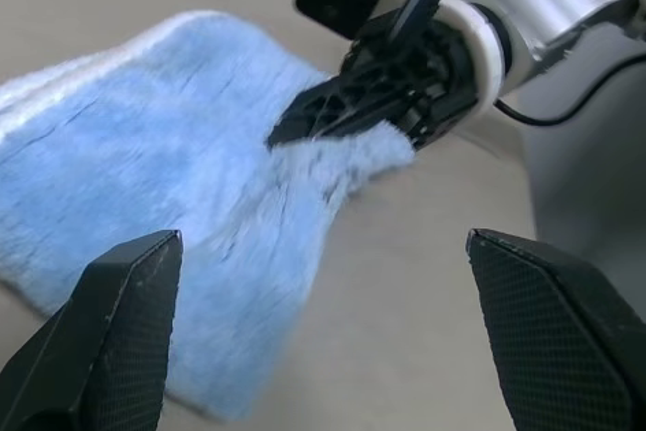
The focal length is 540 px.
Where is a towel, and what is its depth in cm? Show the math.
Location: (99, 151)
Endpoints: (11, 80), (313, 276)
Size in pixels = √((313 − 11)² + (276 − 80)²) = 360 px
True size ≈ 13.8 cm
Depth = focal length × true size ÷ size in pixels = 540 × 13.8 ÷ 360 = 20.7 cm
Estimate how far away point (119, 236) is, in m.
0.173
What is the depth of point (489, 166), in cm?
35.7
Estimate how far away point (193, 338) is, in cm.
16.8
